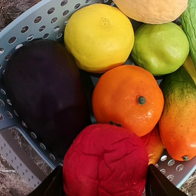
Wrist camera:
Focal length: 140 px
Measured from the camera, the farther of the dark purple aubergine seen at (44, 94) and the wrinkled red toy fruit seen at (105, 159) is the dark purple aubergine.
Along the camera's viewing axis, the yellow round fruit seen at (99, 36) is 4 in out.
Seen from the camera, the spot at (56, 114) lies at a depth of 4 in.
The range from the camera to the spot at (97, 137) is 3 in.
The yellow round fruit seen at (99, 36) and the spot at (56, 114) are 3 in apart.
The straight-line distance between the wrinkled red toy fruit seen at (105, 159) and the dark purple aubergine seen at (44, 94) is 3 in.
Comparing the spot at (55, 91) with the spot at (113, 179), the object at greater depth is the spot at (55, 91).
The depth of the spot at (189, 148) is 4 in.
